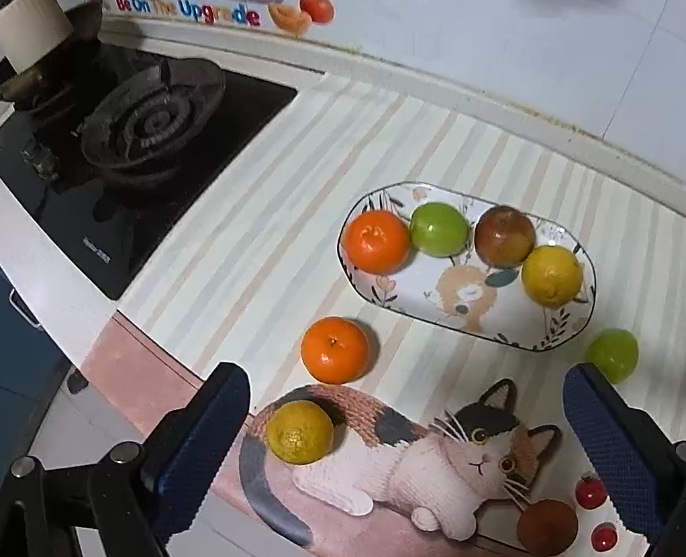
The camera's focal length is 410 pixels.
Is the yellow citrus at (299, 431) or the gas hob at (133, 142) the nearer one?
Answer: The yellow citrus
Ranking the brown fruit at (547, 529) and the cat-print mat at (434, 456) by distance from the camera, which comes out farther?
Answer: The cat-print mat
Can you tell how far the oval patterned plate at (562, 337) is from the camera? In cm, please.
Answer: 35.8 cm
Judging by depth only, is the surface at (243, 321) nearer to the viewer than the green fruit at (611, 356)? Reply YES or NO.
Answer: NO
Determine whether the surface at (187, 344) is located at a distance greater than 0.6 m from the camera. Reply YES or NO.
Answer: NO
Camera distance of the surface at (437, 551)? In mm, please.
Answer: 306 mm
